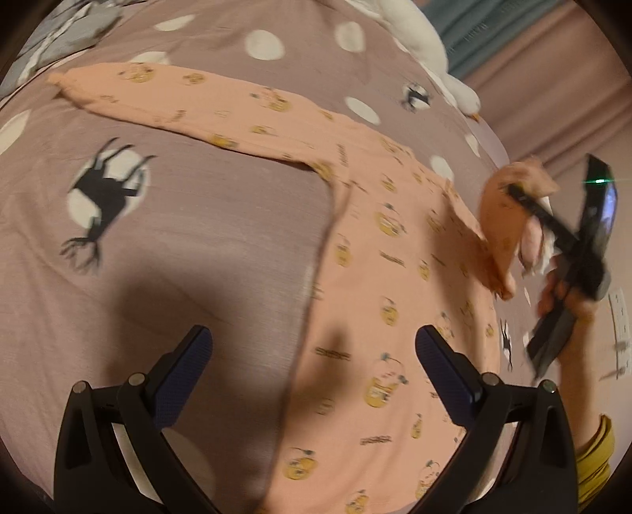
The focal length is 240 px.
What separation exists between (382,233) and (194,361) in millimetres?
208

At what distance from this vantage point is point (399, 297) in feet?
0.73

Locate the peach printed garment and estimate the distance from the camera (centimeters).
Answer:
(395, 316), 20.9 centimeters

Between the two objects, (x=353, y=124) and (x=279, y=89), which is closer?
(x=279, y=89)

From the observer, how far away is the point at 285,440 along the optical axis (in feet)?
0.41

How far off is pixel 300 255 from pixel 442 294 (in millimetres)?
190

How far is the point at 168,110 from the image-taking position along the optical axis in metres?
0.17

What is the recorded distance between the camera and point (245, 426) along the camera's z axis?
119mm

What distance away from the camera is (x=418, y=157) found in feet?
1.29

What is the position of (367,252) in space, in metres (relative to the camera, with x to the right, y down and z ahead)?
(0.046, -0.005, 0.220)

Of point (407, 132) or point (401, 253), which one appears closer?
point (401, 253)

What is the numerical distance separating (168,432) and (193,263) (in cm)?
11.1

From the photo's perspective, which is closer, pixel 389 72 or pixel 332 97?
pixel 332 97

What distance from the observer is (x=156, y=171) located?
0.15 meters

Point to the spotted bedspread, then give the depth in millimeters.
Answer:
(197, 237), 151 millimeters

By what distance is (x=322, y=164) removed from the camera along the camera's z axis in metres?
0.24

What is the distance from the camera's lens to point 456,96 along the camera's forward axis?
2.141 feet

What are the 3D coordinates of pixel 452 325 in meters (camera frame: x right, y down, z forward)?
(0.166, 0.082, 0.256)

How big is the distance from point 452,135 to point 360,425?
1.867ft
